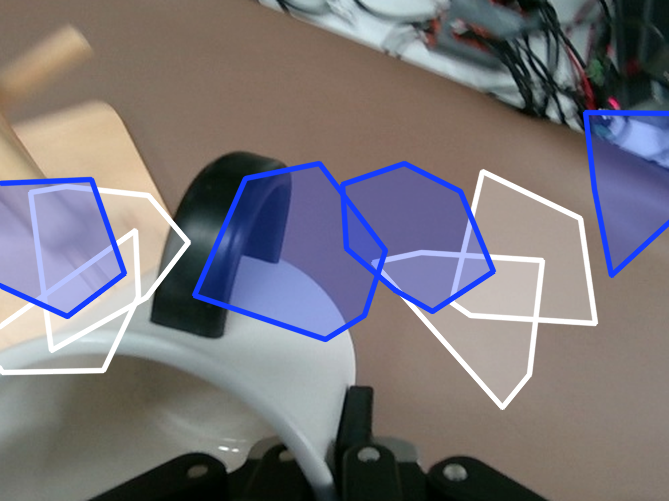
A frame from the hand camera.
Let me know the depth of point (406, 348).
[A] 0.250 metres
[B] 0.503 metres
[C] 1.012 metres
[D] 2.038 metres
B
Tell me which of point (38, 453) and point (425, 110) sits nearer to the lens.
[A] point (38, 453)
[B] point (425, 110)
A
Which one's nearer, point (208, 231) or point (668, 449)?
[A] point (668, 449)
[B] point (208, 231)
B
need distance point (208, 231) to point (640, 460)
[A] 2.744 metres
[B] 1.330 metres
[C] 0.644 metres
C
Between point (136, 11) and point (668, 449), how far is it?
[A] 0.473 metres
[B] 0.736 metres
B
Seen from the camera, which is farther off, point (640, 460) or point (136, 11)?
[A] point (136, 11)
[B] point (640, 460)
B
